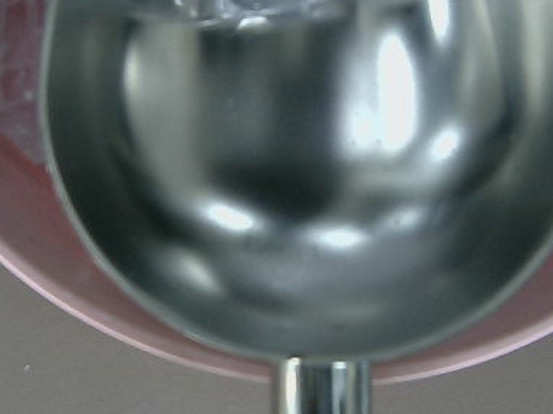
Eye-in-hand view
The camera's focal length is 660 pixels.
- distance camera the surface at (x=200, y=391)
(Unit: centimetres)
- About 23 centimetres.
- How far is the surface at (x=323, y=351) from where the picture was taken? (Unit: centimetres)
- Close to 11 centimetres.
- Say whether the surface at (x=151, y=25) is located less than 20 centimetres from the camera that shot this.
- yes
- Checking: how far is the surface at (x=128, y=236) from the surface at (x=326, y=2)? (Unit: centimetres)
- ~6 centimetres
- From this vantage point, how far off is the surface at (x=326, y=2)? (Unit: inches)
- It's 5 inches away.
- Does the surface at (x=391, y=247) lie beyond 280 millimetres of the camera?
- no
